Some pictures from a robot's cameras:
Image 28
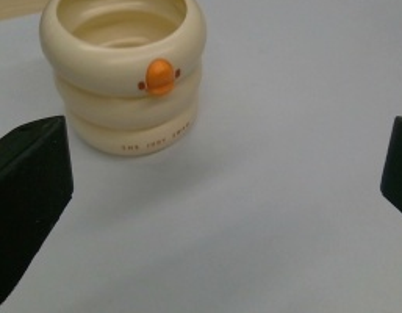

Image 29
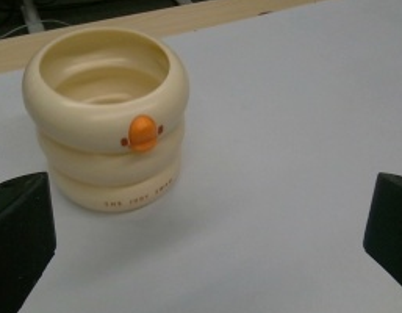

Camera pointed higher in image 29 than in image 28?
yes
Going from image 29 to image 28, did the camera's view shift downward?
yes
